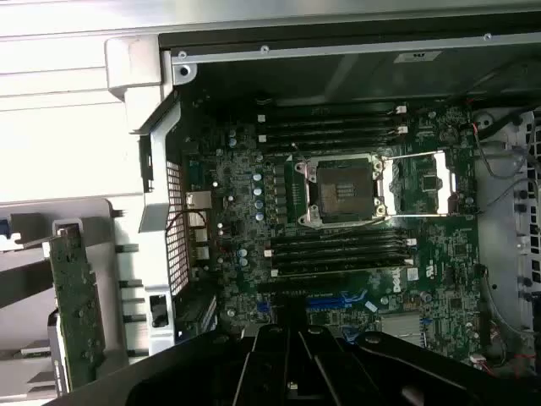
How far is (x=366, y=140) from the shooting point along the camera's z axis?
1.149 feet

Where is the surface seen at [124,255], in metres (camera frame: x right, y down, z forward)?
(-0.162, 0.054, 0.371)

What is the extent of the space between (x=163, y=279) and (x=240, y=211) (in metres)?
0.158

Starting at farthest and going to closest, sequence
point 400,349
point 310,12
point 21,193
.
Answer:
point 21,193
point 310,12
point 400,349

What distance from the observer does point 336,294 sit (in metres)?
0.355

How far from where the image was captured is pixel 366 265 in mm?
353

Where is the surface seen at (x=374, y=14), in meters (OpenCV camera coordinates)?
(0.063, -0.117, 0.200)

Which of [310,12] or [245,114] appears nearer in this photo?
[310,12]

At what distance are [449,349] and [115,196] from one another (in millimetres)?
406

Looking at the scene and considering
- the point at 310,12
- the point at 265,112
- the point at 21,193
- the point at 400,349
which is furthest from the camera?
the point at 21,193

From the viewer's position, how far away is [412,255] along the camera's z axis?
356 millimetres

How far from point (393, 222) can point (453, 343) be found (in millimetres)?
151

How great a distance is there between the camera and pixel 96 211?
1.197ft

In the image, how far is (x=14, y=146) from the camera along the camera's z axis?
14.35 inches

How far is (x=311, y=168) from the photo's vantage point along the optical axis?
1.146 ft

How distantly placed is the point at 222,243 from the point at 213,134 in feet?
0.374

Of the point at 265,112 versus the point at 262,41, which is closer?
the point at 262,41

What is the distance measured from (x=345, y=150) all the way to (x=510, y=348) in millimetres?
284

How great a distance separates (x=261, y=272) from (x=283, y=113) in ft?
0.553

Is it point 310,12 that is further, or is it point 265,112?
point 265,112

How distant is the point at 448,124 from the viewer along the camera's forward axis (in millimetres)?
350

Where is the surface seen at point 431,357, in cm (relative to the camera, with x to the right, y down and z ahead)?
(4.5, 4.2, 9.2)

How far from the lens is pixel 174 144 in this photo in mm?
266
